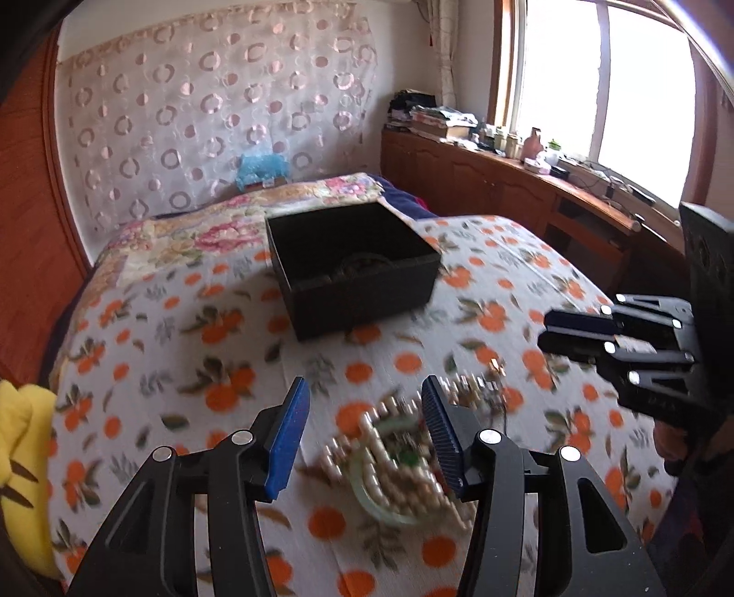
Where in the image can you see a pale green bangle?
(367, 496)

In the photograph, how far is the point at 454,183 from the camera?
60.31 inches

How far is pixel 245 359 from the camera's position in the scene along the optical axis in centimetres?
20.6

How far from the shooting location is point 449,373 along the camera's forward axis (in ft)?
0.682

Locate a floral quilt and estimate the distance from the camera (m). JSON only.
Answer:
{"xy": [220, 230], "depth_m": 0.992}

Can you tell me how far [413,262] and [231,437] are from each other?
179 millimetres

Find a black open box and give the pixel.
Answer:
[353, 264]

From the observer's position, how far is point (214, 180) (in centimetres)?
161.3

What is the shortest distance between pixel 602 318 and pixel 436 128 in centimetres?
181.3

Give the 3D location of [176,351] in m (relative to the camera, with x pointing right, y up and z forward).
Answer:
(-0.165, -0.034, 0.204)

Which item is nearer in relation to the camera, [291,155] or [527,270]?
[527,270]

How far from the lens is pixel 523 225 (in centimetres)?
122.6

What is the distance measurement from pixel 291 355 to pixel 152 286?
213 mm

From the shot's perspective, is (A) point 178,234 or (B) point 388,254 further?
(A) point 178,234

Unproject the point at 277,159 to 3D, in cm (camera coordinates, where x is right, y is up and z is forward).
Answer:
(-62.9, 108.4, 171.5)

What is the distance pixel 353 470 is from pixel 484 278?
9.87 inches

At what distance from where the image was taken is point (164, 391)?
0.175 metres

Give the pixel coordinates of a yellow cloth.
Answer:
(23, 459)

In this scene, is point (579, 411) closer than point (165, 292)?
Yes

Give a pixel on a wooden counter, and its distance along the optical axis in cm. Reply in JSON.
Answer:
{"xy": [528, 179], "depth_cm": 109.7}

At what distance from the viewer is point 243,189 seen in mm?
1596

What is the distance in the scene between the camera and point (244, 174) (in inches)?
65.74
